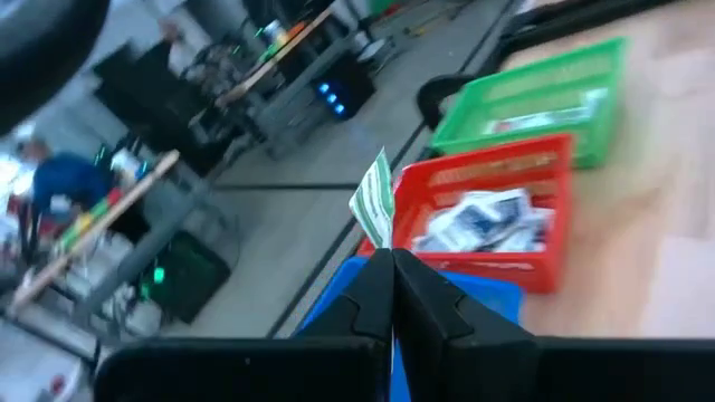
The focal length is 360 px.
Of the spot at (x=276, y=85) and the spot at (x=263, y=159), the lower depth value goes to the spot at (x=276, y=85).
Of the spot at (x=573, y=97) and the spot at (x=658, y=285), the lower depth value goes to the spot at (x=658, y=285).
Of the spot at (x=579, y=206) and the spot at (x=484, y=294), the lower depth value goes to the spot at (x=484, y=294).
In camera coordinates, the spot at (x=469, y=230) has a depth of 304 mm.
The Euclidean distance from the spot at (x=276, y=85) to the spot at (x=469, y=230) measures 3764 mm.
